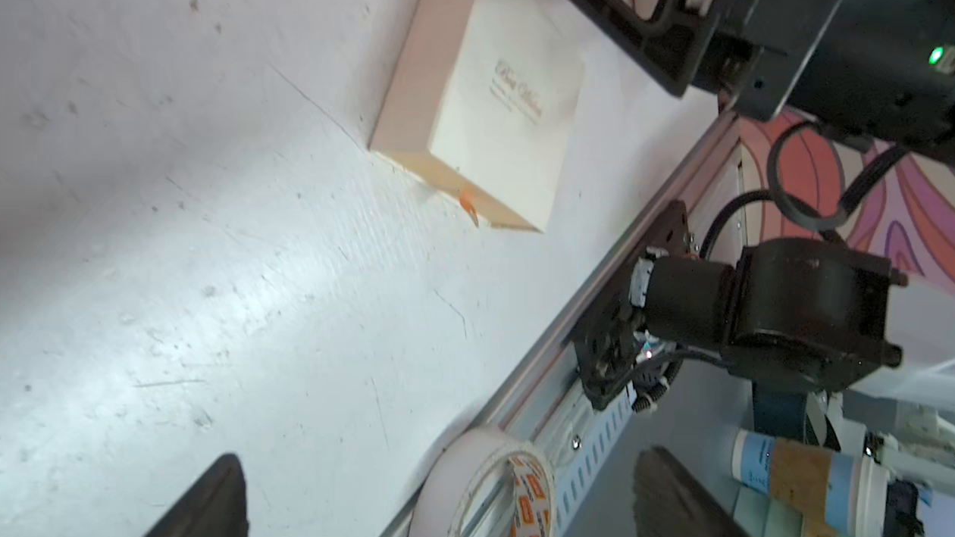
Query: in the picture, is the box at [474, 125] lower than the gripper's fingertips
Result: No.
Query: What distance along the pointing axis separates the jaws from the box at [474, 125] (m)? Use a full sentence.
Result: Only counting the approach direction, the box at [474, 125] is forward of the fingertip plane by 0.135 m.
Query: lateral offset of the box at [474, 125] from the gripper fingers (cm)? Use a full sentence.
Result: The sideways correction needed to align the end effector with the box at [474, 125] is 1.6 cm to the right.
